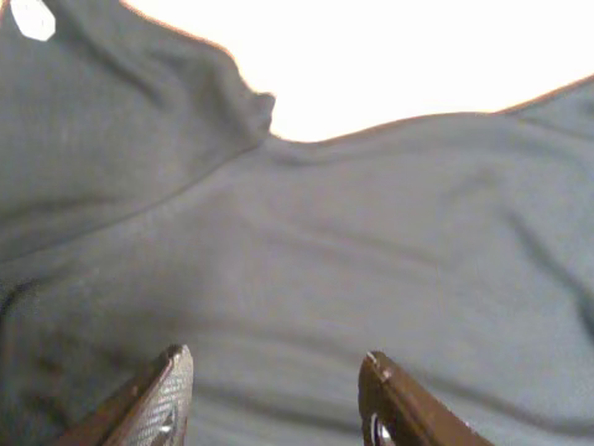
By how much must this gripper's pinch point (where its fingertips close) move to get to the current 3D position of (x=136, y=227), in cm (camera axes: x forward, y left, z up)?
(11.6, 8.0, 3.2)

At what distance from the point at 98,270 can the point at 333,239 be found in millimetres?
138

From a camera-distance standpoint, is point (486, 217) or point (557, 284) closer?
point (486, 217)

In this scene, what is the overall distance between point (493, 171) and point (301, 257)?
0.173m

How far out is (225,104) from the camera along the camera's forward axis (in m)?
0.233

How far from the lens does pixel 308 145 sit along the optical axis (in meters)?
0.253

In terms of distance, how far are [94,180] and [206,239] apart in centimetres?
6.6

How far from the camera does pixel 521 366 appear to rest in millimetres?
319

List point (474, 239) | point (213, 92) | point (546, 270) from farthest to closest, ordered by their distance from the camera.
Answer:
1. point (546, 270)
2. point (474, 239)
3. point (213, 92)

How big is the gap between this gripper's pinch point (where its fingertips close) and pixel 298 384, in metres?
0.164

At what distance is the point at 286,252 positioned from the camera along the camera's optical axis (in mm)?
245

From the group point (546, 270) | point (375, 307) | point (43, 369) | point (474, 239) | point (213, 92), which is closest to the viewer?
point (43, 369)

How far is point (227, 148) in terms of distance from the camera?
232 mm

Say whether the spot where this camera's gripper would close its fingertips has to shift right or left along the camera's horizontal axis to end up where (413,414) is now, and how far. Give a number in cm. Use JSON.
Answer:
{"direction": "right", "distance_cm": 2.4}

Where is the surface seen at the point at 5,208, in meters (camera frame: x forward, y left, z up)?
(0.188, 0.142, 0.007)

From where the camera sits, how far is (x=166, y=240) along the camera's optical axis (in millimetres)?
217

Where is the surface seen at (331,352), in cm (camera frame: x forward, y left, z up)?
(25.4, -2.1, -8.2)

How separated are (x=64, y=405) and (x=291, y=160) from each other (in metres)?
0.180

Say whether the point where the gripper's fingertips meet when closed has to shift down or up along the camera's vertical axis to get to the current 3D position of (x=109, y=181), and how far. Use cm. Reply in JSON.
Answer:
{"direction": "up", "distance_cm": 5.6}

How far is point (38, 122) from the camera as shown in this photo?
194 millimetres

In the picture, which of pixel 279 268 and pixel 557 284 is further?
pixel 557 284

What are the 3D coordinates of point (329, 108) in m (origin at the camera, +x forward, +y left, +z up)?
(0.260, -0.021, 0.074)

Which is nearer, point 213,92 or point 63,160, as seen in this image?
point 63,160

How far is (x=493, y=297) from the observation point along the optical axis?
31.0 cm

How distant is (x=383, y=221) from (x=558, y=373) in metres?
0.210

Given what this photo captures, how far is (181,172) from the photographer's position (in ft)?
0.726

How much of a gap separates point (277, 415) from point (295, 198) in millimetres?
131
